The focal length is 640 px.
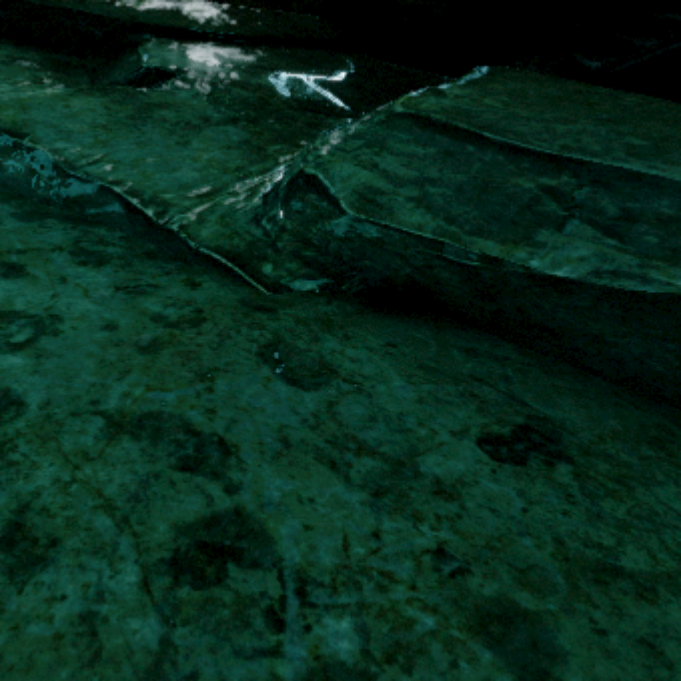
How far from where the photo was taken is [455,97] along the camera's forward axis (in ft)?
9.22

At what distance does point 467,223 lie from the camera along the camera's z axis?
1.99 m

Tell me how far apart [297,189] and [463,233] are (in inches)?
24.1

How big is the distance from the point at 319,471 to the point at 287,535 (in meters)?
0.18

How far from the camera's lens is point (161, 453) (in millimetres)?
1255

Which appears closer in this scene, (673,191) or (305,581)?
(305,581)

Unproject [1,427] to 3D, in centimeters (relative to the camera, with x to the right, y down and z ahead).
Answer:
(-69, 17, 123)

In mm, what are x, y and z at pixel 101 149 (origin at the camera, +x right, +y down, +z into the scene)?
(-1029, -822, 2597)

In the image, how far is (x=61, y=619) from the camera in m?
0.92

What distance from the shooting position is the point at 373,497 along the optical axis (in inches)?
49.6

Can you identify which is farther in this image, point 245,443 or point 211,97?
point 211,97

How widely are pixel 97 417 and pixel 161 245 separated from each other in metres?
0.96

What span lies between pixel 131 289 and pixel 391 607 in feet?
3.88

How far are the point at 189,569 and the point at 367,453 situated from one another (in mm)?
467

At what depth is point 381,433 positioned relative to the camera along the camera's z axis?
1439 mm

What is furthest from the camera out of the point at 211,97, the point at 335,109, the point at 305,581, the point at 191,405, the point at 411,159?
the point at 335,109

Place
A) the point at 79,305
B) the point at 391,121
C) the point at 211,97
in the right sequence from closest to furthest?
the point at 79,305, the point at 391,121, the point at 211,97

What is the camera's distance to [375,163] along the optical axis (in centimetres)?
226

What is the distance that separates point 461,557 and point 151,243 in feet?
4.88

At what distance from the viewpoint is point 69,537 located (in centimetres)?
104

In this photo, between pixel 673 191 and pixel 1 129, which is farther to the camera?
pixel 1 129

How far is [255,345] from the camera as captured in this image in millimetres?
1665

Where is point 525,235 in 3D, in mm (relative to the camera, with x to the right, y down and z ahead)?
(529, -312, 1924)
